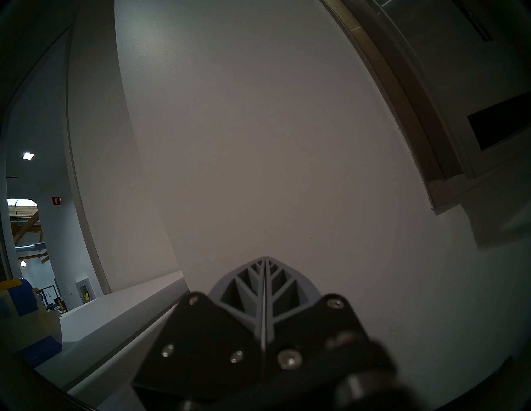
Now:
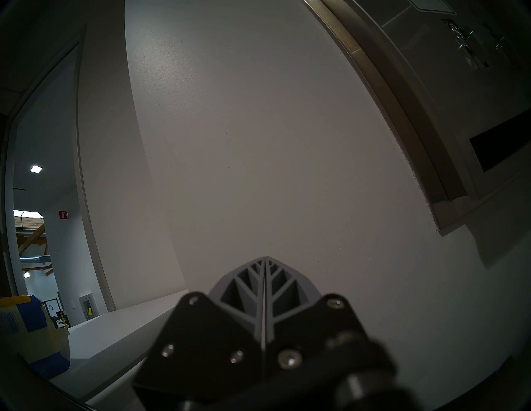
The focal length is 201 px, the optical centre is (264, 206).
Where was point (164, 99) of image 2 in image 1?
[155, 75]
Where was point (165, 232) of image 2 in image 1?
[158, 214]
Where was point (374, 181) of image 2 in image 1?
[370, 159]
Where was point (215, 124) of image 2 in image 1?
[208, 99]
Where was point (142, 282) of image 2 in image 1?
[137, 264]
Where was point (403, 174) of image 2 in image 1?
[399, 152]
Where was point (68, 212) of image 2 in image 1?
[61, 197]
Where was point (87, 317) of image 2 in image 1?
[84, 301]
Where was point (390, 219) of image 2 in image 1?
[385, 196]
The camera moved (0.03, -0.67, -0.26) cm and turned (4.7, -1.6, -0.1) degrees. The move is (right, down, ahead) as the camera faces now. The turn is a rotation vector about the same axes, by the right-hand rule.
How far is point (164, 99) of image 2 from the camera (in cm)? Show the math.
In image 1: (155, 75)
Lens distortion: too large to triangulate
Estimated depth ≈ 25.1 cm
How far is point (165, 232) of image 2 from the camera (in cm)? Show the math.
In image 1: (158, 214)
Lens distortion: small
Corrected for the turn = (158, 214) rotated by (-4.7, 1.6, 0.1) degrees = (164, 230)
Parallax in y = 230 - 232 = -2 px, too small to triangulate
Estimated depth ≈ 52.9 cm
